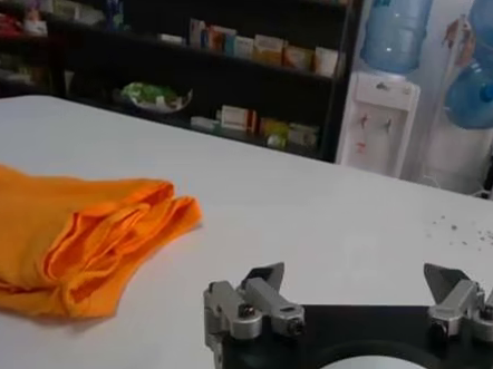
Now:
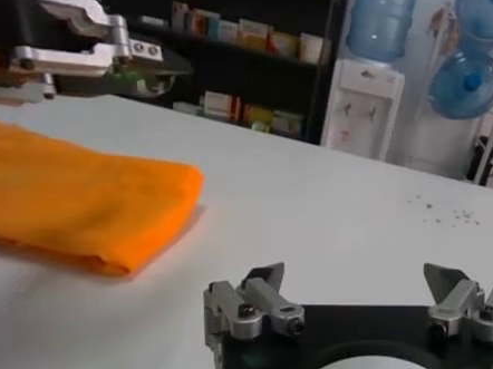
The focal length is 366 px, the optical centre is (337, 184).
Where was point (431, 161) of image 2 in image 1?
[447, 171]
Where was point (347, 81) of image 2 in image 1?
[362, 94]
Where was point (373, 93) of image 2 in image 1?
[388, 105]
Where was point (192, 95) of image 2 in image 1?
[210, 109]
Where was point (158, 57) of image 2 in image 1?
moved
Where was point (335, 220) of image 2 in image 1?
[362, 243]
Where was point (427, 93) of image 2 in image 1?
[443, 104]
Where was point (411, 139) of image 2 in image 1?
[426, 150]
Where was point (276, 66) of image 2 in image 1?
[291, 79]
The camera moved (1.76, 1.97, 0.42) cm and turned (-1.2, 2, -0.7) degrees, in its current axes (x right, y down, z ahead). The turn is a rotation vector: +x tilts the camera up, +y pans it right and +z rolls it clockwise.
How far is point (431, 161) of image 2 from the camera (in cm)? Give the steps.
Same point in image 1: (447, 171)
Lens distortion: small
Corrected for the turn = (447, 171) rotated by (1.2, -2, 0.7) degrees = (433, 165)
Shift in y = 165 - 161 = 4 px, too small to triangulate
Depth by eye ≈ 200.0 cm
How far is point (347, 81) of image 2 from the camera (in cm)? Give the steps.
Same point in image 1: (362, 94)
Lens distortion: small
Corrected for the turn = (362, 94) rotated by (1.2, -2, 0.7) degrees = (350, 86)
Shift in y = 86 - 81 = 5 px, too small to triangulate
Depth by eye ≈ 152.1 cm
